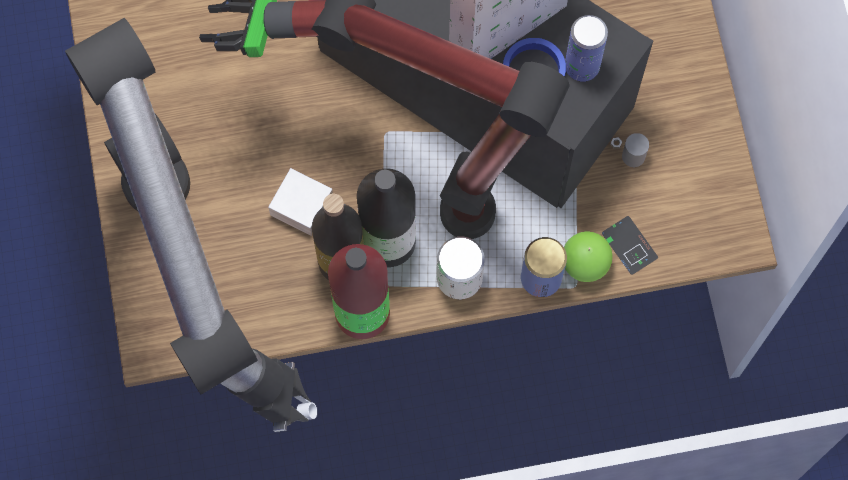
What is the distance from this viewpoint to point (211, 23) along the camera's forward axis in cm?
325.1

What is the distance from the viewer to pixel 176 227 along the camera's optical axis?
8.497 feet

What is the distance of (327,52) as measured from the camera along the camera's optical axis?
3215mm

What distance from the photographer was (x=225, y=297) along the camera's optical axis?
10.216 ft

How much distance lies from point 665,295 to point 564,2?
1170 millimetres

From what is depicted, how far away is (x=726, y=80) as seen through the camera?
126.85 inches

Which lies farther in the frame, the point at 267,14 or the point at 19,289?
the point at 19,289

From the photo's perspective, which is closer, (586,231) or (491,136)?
(491,136)

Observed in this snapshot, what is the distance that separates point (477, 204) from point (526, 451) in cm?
102.0

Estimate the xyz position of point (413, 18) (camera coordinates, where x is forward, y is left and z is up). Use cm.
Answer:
(294.5, 1.6, 33.5)

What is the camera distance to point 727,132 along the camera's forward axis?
125.81 inches

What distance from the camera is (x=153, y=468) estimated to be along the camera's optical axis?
386.0cm

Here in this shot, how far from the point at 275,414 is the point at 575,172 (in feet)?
2.121

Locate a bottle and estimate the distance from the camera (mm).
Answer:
(359,291), 2857 mm

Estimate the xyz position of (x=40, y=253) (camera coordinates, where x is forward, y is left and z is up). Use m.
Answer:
(3.988, 0.785, -0.028)

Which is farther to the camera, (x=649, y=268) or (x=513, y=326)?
(x=513, y=326)

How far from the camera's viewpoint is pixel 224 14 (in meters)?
3.256

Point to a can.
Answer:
(543, 266)

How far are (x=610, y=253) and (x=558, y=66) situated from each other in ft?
1.103
